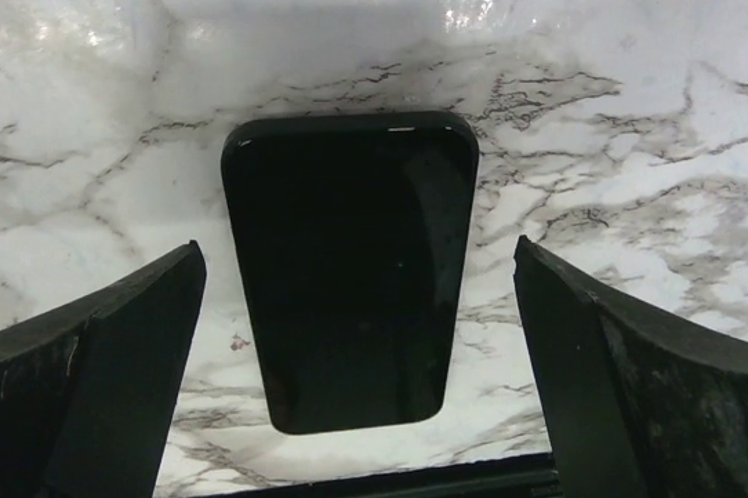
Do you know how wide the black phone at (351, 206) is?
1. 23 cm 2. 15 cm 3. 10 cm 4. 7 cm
4.
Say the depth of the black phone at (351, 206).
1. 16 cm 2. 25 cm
1.
